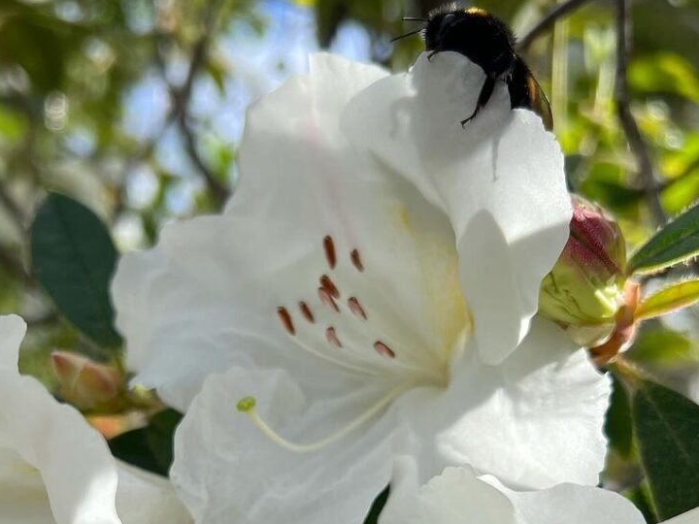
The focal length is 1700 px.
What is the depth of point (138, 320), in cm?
25.5
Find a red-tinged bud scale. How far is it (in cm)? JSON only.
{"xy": [587, 276], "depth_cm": 22.1}
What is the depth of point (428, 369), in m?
0.249
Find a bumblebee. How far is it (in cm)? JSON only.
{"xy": [486, 55], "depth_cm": 21.5}
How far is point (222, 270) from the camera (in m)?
0.254
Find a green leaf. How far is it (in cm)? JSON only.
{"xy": [77, 266], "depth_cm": 29.6}
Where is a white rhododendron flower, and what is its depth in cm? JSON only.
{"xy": [363, 311], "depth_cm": 25.0}
